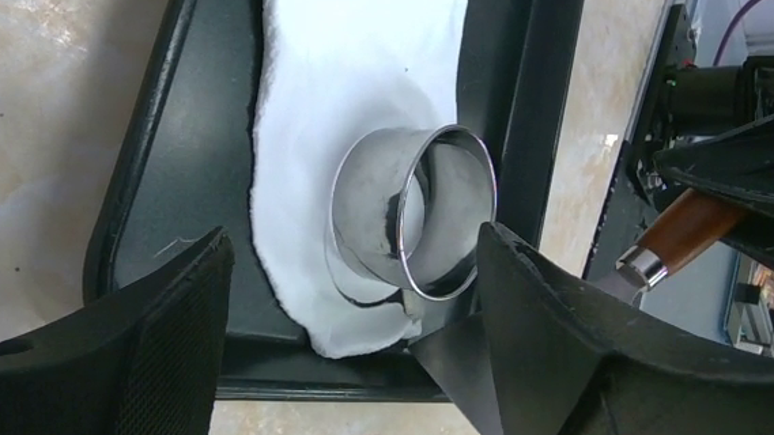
Prompt: If something struck the wooden handle on its left as seen in the photo, would the wooden handle move toward the edge or the middle of the frame?
Response: the edge

Prompt: Gripper yanks the wooden handle sideways, camera view: which way does it go, right or left?
Response: left

